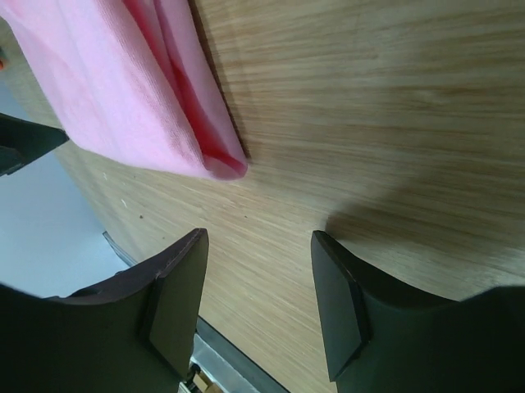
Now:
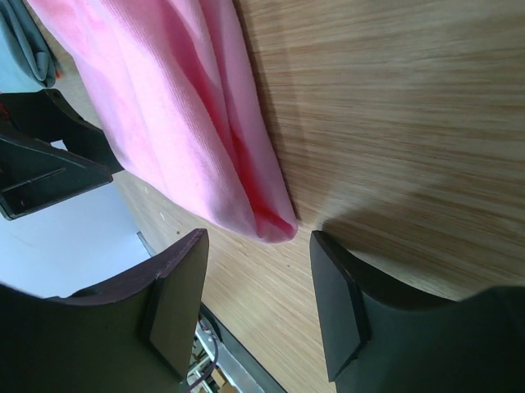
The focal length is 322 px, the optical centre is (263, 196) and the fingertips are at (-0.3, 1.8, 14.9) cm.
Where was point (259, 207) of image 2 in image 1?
[207, 144]
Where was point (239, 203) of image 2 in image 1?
[183, 132]
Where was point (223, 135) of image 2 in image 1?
[159, 57]
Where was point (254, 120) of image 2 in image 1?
[193, 48]
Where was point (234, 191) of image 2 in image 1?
[176, 119]
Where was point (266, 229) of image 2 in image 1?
[214, 164]
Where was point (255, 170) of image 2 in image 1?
[198, 102]
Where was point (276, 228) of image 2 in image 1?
[225, 166]
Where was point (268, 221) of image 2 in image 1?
[217, 158]
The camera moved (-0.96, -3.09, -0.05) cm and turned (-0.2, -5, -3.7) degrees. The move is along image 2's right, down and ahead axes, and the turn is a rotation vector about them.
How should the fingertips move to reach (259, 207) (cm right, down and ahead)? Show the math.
Same point in image 1: (207, 144)
Lens distortion: small
Corrected for the turn = (207, 144) rotated by (0.2, 5, 3.7) degrees = (239, 141)
Disparity in y = 141 - 207 = -66 px
Pixels from centre = 141 - 196 = -55 px
Depth = (focal length * move down - pixels from centre * move ahead) / disparity = (322 * (-3.09) - (-55) * (-0.05)) / (-66) = (-994.98 - 2.75) / (-66) = -997.73 / (-66) = 15.1 cm
Right of the camera = (x - centre x) * depth / focal length = (259 - 263) * 15.1 / 322 = -0.2 cm
Down from the camera = (y - centre y) * depth / focal length = (207 - 196) * 15.1 / 322 = 0.5 cm
Offset = (right, down, depth) - fingertips = (-0.2, 0.5, 15.1) - (-0.3, 1.8, 14.9) = (0.1, -1.3, 0.2) cm
Would the fingertips close on that exact spot? maybe
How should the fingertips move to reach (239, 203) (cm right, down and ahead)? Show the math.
Same point in image 1: (183, 132)
Lens distortion: small
Corrected for the turn = (183, 132) rotated by (0.2, 5, 3.7) degrees = (216, 128)
Disparity in y = 128 - 203 = -75 px
Pixels from centre = 128 - 196 = -68 px
Depth = (focal length * move down - pixels from centre * move ahead) / disparity = (322 * (-3.09) - (-68) * (-0.05)) / (-75) = (-994.98 - 3.4) / (-75) = -998.38 / (-75) = 13.3 cm
Right of the camera = (x - centre x) * depth / focal length = (239 - 263) * 13.3 / 322 = -1.0 cm
Down from the camera = (y - centre y) * depth / focal length = (203 - 196) * 13.3 / 322 = 0.3 cm
Offset = (right, down, depth) - fingertips = (-1.0, 0.3, 13.3) - (-0.3, 1.8, 14.9) = (-0.7, -1.5, -1.6) cm
Would the fingertips close on that exact spot? no
